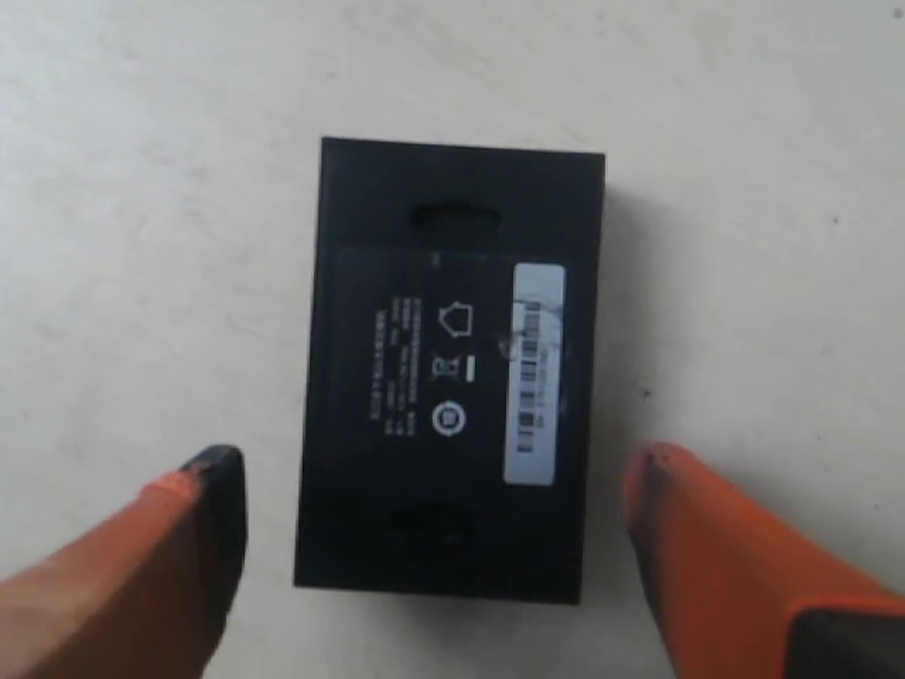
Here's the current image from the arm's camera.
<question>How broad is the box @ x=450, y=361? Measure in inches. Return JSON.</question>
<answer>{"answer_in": 2.0}</answer>
